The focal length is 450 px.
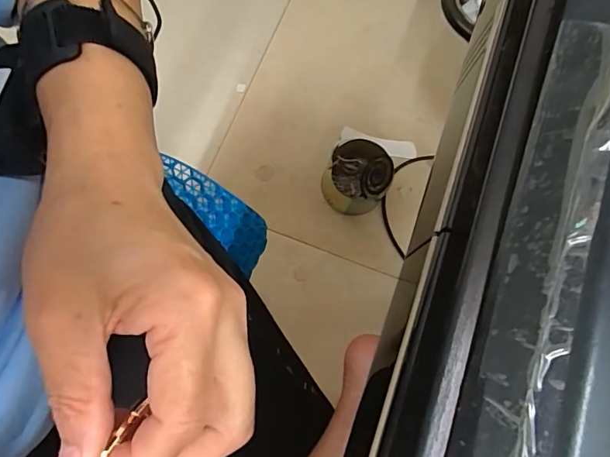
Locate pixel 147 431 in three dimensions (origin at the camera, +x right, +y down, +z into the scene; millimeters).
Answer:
(-53, 69, 153)

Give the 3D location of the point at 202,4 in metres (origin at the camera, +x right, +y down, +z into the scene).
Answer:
(-0.238, -0.523, 1.054)

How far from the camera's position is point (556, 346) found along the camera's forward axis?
160 mm

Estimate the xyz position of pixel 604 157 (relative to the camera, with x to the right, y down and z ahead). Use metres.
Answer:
(0.121, -0.029, 0.178)

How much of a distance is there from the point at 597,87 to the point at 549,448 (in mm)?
146

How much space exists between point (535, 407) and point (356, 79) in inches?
38.68

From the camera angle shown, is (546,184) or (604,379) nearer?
(604,379)

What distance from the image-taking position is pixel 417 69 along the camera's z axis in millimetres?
1036

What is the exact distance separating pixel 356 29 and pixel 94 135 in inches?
39.57

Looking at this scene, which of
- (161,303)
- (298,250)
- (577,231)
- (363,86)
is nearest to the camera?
(161,303)

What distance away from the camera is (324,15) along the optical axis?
1.07 m

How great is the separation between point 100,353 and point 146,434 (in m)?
0.03

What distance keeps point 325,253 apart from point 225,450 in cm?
77.2

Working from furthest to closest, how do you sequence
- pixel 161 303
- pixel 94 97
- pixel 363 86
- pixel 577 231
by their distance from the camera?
pixel 363 86, pixel 94 97, pixel 577 231, pixel 161 303

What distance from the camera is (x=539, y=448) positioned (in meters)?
0.15

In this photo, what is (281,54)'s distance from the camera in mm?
1038

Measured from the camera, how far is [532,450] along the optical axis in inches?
5.97

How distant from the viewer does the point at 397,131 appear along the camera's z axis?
101.7cm

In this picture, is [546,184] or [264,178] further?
[264,178]

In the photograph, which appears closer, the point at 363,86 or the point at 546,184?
the point at 546,184

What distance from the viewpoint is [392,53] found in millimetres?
1052

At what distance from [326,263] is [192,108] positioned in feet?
1.50

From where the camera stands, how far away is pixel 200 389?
0.505 ft
